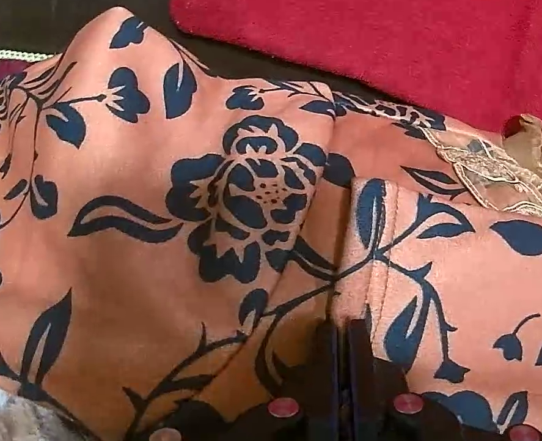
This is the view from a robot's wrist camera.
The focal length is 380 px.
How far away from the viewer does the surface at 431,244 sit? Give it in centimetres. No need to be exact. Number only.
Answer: 14
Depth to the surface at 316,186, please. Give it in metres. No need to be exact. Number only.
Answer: 0.16
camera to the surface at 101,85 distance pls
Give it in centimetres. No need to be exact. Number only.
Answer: 14
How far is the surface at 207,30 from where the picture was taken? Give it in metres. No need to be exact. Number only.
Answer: 0.23
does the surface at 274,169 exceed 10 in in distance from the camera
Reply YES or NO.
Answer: NO
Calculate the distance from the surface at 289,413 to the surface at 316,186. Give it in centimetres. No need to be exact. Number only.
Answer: 10
